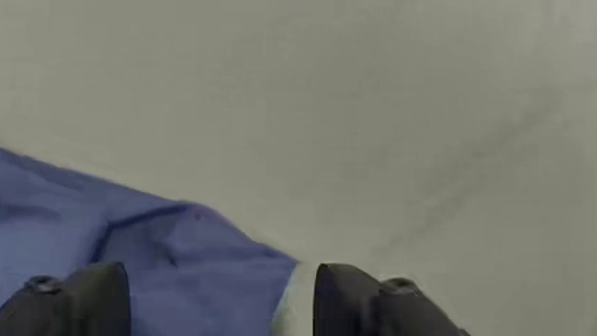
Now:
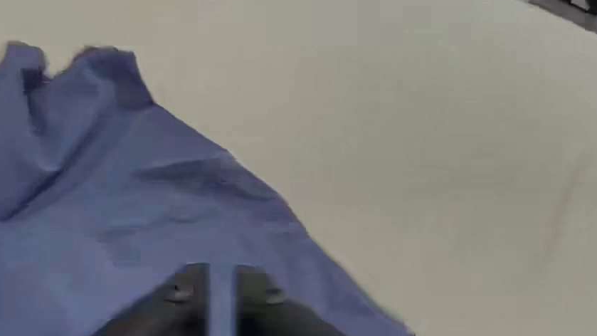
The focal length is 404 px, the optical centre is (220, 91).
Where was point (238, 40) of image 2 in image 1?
out of view
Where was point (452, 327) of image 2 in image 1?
[225, 110]
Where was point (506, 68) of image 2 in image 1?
out of view
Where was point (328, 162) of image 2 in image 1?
out of view
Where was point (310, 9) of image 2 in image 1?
out of view
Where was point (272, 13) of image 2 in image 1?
out of view
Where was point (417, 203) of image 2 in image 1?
out of view
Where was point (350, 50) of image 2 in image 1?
out of view
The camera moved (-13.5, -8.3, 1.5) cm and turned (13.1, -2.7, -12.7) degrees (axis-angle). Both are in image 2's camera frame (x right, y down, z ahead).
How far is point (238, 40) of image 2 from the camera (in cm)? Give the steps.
Match in image 1: out of view, so can't triangulate
Estimated depth: about 42.5 cm
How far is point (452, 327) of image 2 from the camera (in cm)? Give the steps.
Match in image 1: (225, 110)
Lens distortion: too large to triangulate
Estimated depth: about 19.1 cm
